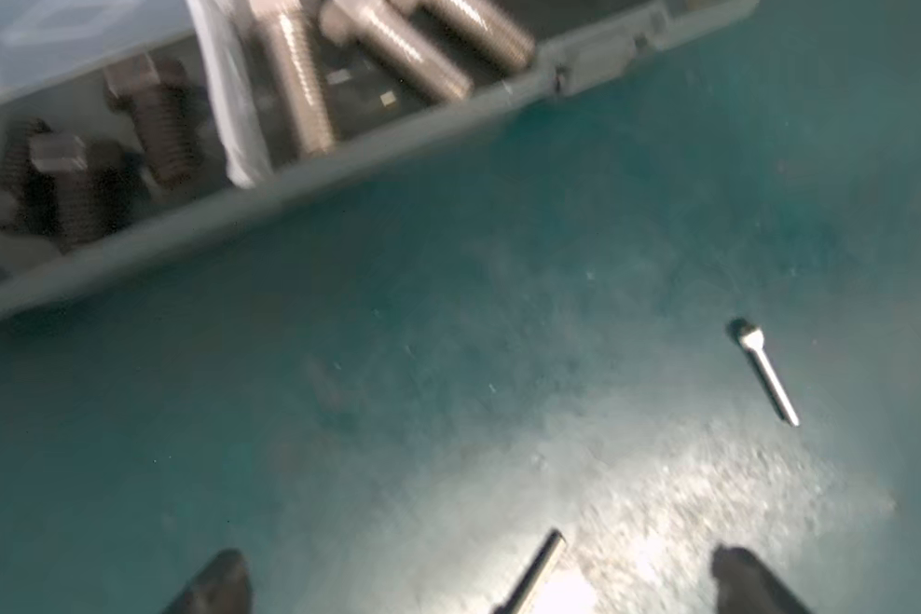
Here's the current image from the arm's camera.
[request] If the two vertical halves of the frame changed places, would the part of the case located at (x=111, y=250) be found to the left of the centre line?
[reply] No
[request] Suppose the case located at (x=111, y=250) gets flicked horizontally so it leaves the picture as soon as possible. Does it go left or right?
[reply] Left
